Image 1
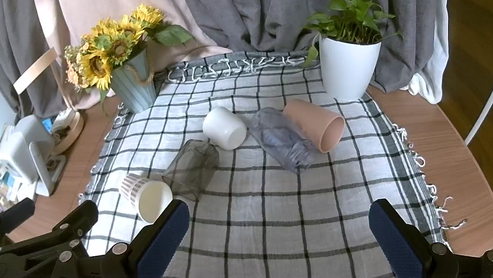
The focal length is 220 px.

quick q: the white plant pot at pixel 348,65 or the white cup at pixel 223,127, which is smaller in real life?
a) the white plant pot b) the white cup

b)

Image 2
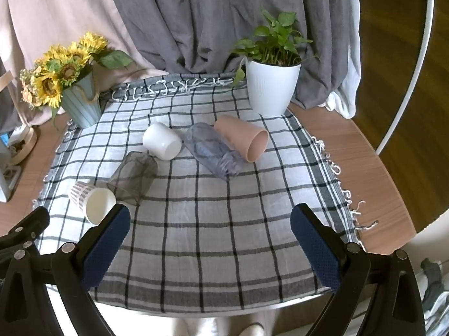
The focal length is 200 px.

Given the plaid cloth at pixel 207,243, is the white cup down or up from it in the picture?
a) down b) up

b)

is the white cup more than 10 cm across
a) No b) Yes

a)

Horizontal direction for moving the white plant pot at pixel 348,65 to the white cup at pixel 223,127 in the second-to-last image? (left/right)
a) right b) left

b)

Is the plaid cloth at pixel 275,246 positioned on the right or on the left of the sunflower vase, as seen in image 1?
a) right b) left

a)

